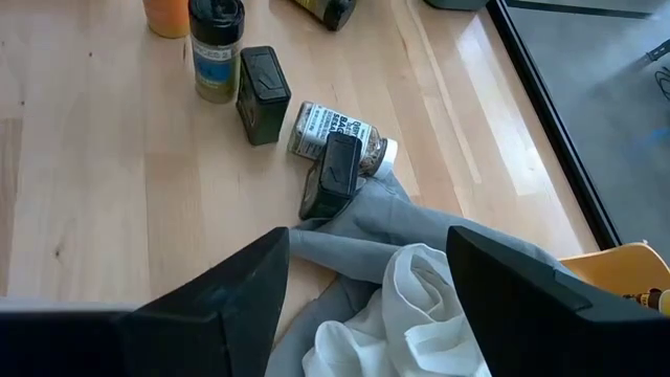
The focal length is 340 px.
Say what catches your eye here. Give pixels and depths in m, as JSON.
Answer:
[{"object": "grey cloth", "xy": [420, 226], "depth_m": 0.281}]

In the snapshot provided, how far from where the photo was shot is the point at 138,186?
305 millimetres

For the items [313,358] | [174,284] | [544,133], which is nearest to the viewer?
[313,358]

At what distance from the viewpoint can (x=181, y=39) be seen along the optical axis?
0.377 m

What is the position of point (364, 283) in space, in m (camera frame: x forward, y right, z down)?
(0.324, 0.030, 0.091)

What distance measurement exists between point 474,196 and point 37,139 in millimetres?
452

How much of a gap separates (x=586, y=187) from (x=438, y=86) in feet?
0.799

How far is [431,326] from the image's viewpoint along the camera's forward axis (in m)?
0.241

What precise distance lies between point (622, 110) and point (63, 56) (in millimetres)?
2742

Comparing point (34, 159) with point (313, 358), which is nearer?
point (313, 358)

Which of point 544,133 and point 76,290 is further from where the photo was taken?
point 544,133

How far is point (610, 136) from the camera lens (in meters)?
1.957

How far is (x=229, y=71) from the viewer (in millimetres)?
322

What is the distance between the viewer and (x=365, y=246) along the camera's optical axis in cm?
26.7

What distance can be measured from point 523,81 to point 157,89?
1.690 feet

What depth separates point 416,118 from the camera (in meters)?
0.434

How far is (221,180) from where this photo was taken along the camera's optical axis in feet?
1.081

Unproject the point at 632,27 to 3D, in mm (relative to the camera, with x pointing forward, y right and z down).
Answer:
(2552, 2272, -1213)
